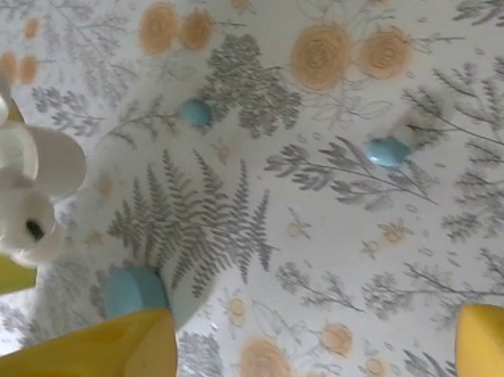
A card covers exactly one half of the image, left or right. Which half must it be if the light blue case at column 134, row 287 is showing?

right

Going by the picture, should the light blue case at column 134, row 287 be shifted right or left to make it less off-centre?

right

